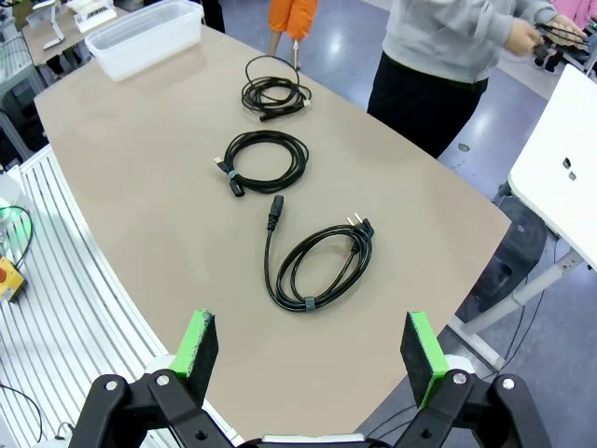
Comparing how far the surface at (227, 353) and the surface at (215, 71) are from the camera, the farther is the surface at (215, 71).
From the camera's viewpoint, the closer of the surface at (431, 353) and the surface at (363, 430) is the surface at (431, 353).
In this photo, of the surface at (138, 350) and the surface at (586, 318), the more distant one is the surface at (586, 318).
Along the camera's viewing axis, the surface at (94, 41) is 75 cm out.
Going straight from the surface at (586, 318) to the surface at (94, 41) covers 250 cm.
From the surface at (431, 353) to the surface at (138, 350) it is 61 cm.
